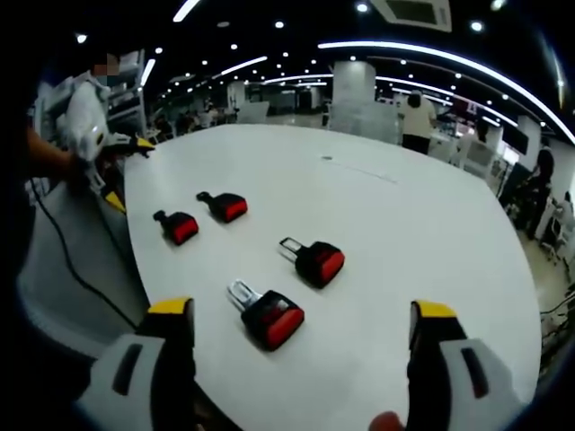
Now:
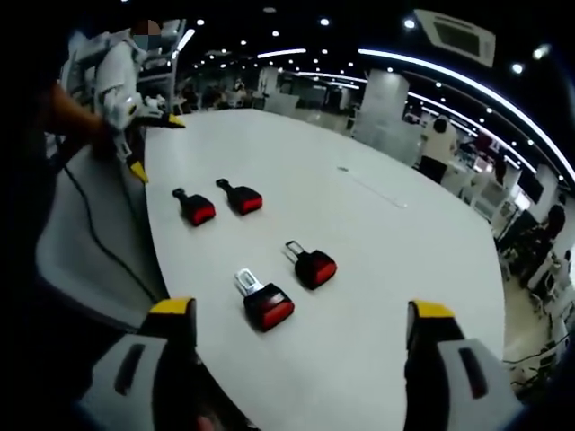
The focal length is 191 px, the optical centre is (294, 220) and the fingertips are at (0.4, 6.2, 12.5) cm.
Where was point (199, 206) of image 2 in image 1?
[179, 223]
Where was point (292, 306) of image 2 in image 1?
[301, 313]
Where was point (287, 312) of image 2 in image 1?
[297, 321]
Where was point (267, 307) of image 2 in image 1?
[271, 319]
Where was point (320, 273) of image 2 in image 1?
[325, 267]
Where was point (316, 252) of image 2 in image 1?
[317, 244]
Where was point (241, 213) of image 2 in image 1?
[226, 221]
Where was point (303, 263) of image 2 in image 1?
[303, 260]
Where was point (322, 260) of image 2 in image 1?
[326, 252]
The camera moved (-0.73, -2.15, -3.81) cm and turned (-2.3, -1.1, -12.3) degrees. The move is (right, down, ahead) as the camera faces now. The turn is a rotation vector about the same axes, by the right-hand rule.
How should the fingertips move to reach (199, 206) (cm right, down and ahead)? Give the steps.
In image 1: (179, 223)
Lens distortion: too large to triangulate
Estimated depth ≈ 30.4 cm
Right of the camera ≈ -16.7 cm
Down from the camera ≈ -2.4 cm
From the fingertips = (right, down, depth) − fingertips = (-16.7, -2.4, 30.4) − (0.4, 6.2, 12.5) = (-17.1, -8.6, 17.9) cm
Would the fingertips close on that exact spot? no
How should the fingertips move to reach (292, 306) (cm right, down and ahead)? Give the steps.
In image 1: (301, 313)
Lens distortion: small
Corrected for the turn = (301, 313) rotated by (2.3, 1.1, 12.3) degrees = (286, 303)
Shift in x = 286 − 292 = -6 px, too small to triangulate
Estimated depth ≈ 21.0 cm
Right of the camera ≈ -0.2 cm
Down from the camera ≈ 10.2 cm
From the fingertips = (right, down, depth) − fingertips = (-0.2, 10.2, 21.0) − (0.4, 6.2, 12.5) = (-0.6, 4.0, 8.5) cm
Would the fingertips close on that exact spot? no
